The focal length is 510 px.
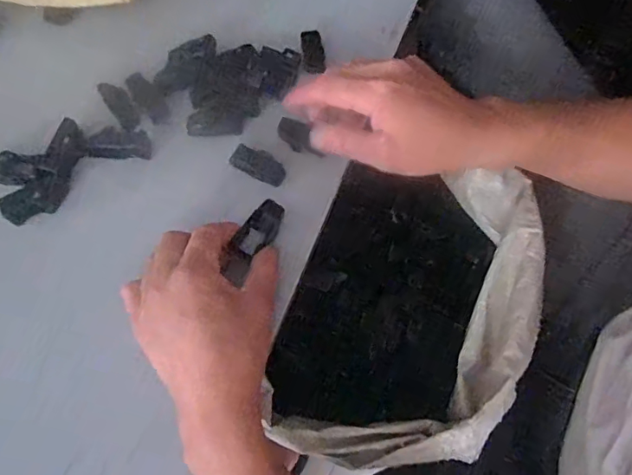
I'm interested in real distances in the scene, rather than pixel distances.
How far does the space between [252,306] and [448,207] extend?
0.833ft

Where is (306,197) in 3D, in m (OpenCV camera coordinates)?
(-0.008, -0.034, 0.437)

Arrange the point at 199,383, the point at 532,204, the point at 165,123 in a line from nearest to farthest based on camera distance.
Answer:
1. the point at 199,383
2. the point at 165,123
3. the point at 532,204

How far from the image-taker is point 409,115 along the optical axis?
0.362 m

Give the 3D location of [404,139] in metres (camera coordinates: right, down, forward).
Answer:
(0.064, -0.070, 0.370)

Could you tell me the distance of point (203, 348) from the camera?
0.304m

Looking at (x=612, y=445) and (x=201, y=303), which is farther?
(x=612, y=445)

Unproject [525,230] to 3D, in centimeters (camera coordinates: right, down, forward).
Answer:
(18.9, -0.7, 46.1)

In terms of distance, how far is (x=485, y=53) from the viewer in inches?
20.34

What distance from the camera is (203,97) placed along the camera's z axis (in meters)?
0.439

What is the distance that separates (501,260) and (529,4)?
0.262 metres

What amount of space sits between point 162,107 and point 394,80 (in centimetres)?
19.7

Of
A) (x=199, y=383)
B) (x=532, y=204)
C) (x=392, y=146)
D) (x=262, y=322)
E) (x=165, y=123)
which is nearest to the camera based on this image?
(x=199, y=383)

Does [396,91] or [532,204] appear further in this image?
[532,204]

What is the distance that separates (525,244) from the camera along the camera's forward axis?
0.455 meters

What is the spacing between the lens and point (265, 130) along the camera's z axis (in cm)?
44.5

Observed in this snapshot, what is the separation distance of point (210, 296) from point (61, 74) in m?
0.273

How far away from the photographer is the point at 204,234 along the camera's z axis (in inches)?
13.79

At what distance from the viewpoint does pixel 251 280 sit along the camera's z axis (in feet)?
1.174

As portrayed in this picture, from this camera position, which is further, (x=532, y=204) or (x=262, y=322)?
(x=532, y=204)

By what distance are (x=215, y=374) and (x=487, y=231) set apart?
0.304 metres

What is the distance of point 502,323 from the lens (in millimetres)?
431

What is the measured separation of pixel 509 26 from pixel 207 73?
0.299 meters
